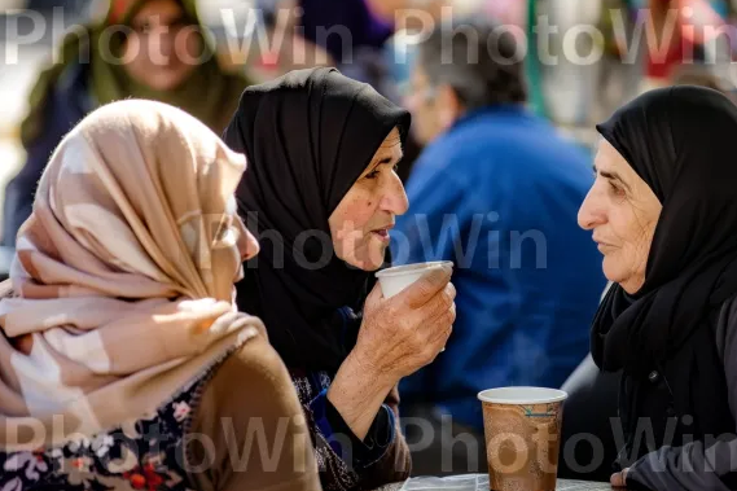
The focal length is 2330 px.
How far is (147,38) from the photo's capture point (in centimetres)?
1014

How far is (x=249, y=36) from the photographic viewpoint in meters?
11.1

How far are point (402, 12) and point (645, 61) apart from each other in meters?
1.22

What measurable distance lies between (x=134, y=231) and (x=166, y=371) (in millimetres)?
230

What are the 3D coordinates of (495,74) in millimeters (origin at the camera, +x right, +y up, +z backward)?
(454, 612, -8334)

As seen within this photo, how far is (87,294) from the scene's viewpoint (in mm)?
3556

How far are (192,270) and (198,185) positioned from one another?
0.13m

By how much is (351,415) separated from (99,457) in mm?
1351

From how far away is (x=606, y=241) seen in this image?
486 cm

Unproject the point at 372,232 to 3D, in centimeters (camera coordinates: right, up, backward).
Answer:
(1, 3, -514)

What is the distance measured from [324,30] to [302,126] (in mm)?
6118

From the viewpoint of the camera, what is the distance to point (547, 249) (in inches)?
282

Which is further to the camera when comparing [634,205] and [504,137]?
[504,137]

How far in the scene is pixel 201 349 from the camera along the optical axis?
11.4 ft

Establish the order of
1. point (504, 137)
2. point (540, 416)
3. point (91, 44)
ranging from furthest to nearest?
point (91, 44) > point (504, 137) > point (540, 416)

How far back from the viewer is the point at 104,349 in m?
3.45

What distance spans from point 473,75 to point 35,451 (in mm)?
5010

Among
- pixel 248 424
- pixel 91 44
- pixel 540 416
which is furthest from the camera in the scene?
pixel 91 44

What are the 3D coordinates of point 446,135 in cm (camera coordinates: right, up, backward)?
(27, 38, -805)

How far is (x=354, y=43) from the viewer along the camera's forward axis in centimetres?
1125

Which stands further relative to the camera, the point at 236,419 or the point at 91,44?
the point at 91,44

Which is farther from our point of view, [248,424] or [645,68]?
[645,68]

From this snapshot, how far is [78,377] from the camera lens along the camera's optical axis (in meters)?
3.47
